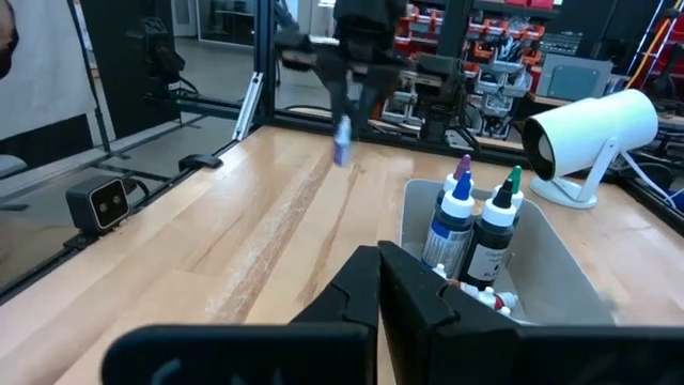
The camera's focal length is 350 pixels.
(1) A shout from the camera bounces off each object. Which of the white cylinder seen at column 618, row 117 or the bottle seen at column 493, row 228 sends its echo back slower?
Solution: The white cylinder
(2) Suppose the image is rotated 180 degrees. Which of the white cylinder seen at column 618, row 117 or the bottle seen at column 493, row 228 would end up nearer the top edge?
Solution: The bottle
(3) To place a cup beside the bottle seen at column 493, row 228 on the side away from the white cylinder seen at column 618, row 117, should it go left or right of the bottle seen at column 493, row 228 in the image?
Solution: Left
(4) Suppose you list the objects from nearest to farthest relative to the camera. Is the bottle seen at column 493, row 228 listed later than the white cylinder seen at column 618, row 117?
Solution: No
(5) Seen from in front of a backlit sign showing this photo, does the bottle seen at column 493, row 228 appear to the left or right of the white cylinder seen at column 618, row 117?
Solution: Left
